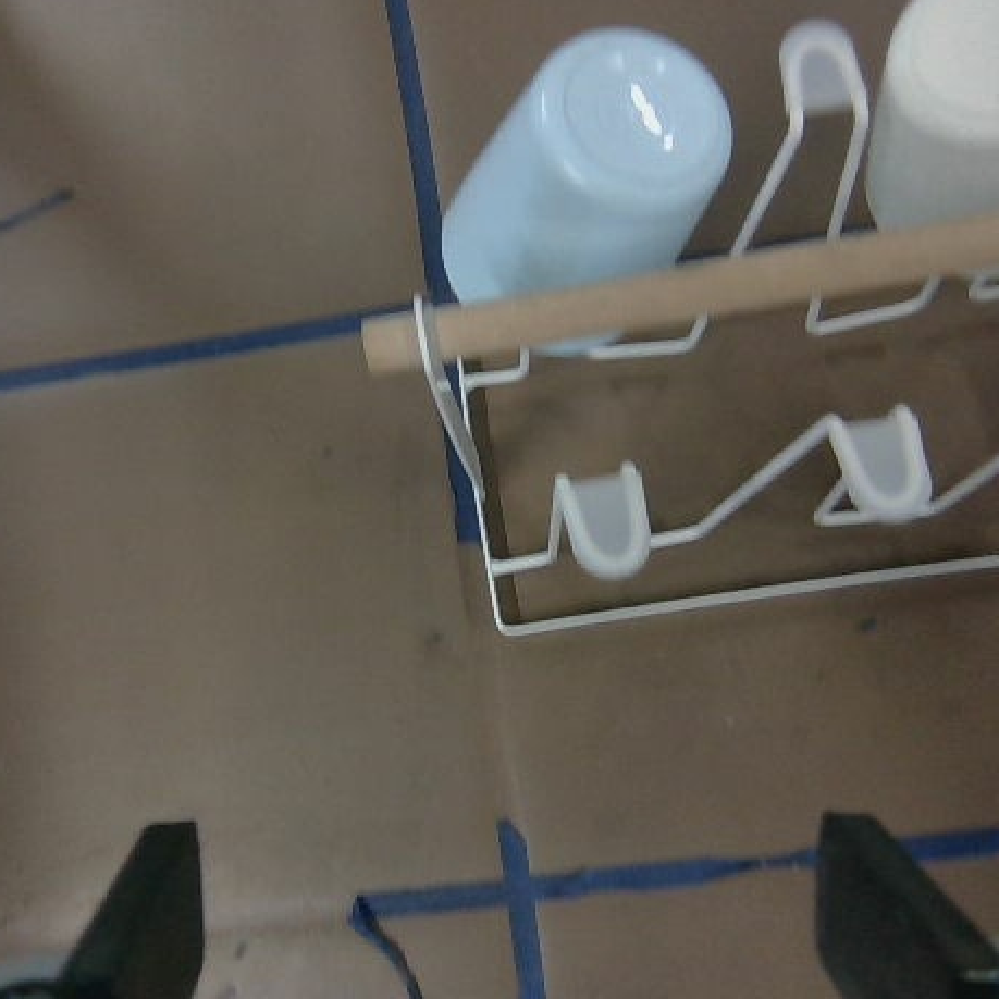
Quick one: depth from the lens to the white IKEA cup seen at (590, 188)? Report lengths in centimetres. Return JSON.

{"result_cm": 27.0}

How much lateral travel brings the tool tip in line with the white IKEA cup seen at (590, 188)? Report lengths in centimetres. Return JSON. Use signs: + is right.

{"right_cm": 3.1}

